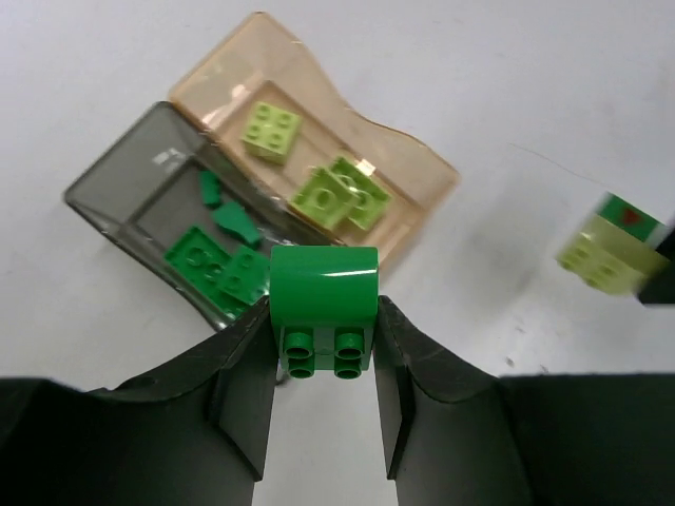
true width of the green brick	3.2 cm.
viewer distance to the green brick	12.4 cm.
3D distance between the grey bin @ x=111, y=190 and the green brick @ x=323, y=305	19.1 cm.
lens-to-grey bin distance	24.8 cm.
